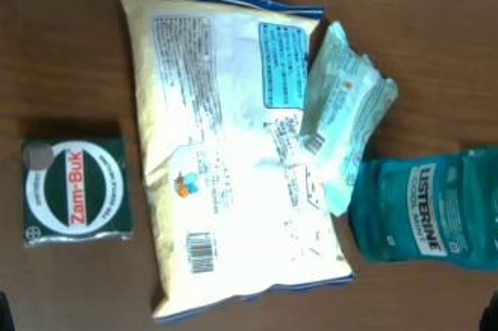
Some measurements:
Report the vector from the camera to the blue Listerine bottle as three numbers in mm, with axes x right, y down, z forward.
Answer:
(121, 37, 290)
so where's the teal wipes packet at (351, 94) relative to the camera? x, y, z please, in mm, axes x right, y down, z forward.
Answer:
(79, -38, 360)
